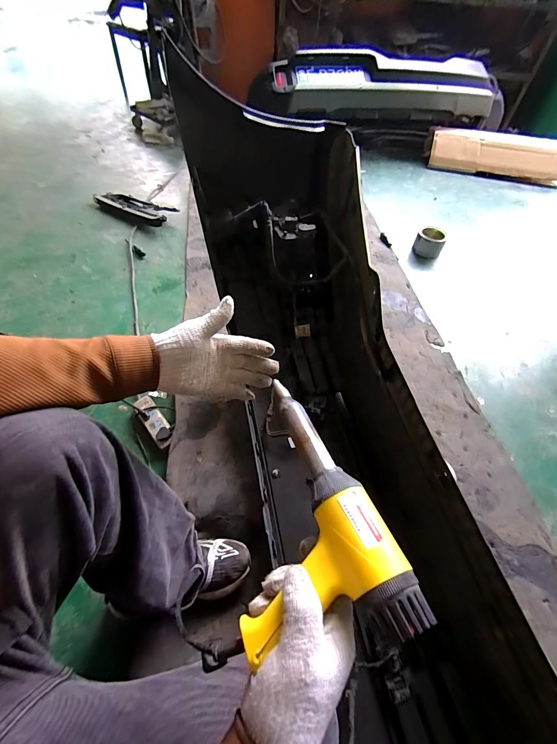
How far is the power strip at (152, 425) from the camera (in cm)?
87.9
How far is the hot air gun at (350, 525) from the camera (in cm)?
34.8
